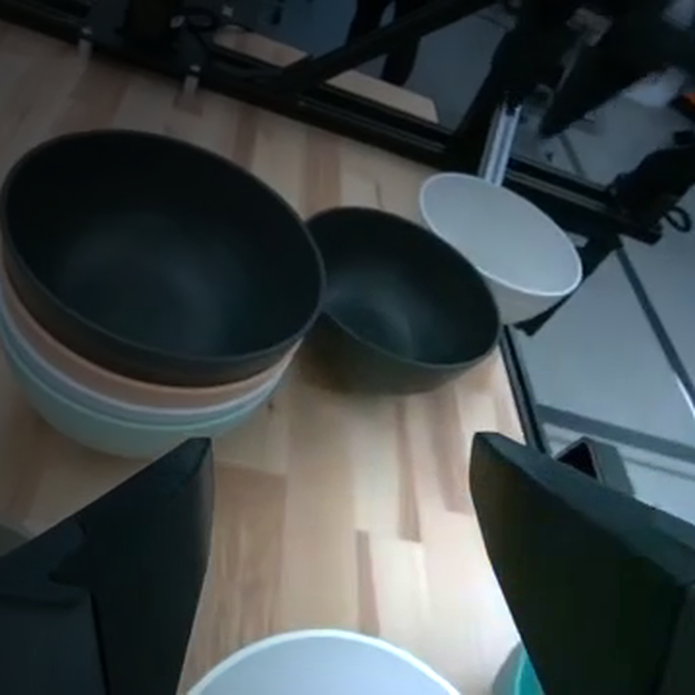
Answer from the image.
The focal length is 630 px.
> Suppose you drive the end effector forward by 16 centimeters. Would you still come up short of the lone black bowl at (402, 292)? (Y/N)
Y.
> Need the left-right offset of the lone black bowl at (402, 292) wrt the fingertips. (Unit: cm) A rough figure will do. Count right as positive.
8
